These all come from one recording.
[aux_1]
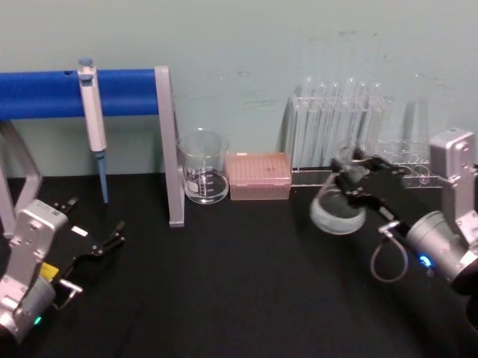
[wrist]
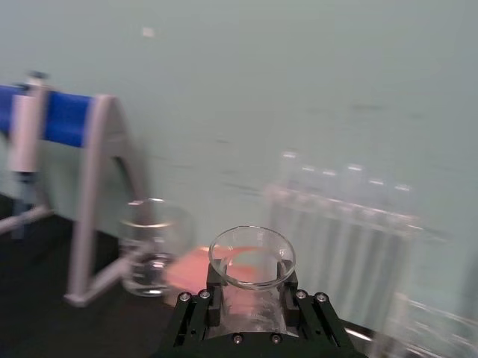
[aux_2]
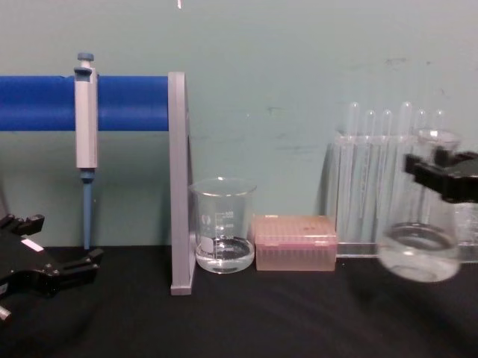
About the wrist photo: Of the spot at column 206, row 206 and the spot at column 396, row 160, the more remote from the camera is the spot at column 206, row 206.
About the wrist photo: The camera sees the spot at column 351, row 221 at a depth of 360 millimeters.
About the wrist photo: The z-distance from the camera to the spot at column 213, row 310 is 138 millimeters.
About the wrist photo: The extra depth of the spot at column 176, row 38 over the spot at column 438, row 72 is 118 millimeters.
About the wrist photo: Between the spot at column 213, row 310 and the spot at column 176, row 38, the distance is 377 millimeters.
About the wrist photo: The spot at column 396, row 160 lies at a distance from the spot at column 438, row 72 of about 95 millimeters.
